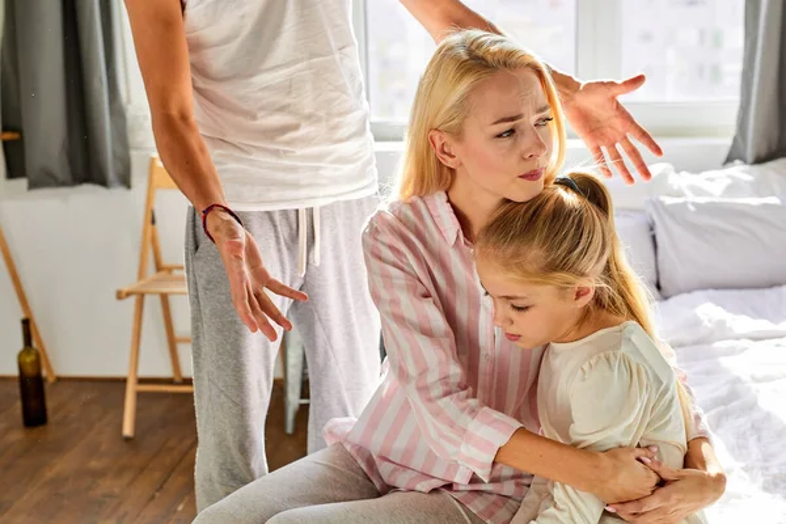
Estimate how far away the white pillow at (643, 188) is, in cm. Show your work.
Edges: (611, 196), (676, 174)
Actual span ≈ 21.9 cm
Apparent span = √((676 − 611)² + (196 − 174)²) = 69 px
Focal length ≈ 1070 px
Depth = focal length × actual span / apparent span = 1070 × 21.9 / 69 = 339.6 cm
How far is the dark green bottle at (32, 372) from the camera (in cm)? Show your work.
Edges: (25, 317), (35, 426)
Actual span ≈ 39.5 cm
Apparent span = √((35 − 25)² + (426 − 317)²) = 109 px
Depth = focal length × actual span / apparent span = 1070 × 39.5 / 109 = 387.8 cm
